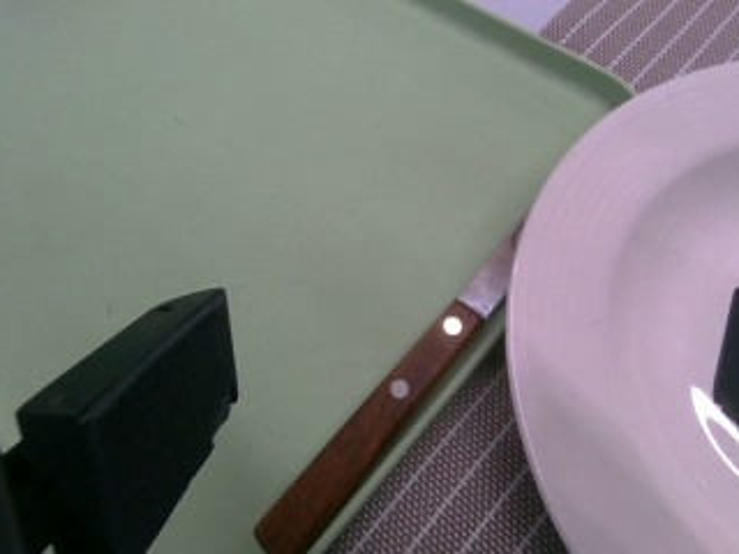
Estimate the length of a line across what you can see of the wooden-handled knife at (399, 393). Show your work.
Actual size ≈ 1.4 cm
Edges: (383, 380), (417, 408)
Apparent size = √((417 − 383)² + (408 − 380)²) = 44 px
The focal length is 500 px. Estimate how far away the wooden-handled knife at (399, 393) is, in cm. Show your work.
Distance = focal length × actual size / apparent size = 500 × 1.4 / 44 = 15.9 cm
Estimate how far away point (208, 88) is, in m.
0.240
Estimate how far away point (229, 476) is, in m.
0.167
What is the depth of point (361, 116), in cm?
22.6
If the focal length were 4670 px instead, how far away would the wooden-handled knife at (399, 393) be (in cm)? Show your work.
Distance = focal length × actual size / apparent size = 4670 × 1.4 / 44 = 148.6 cm
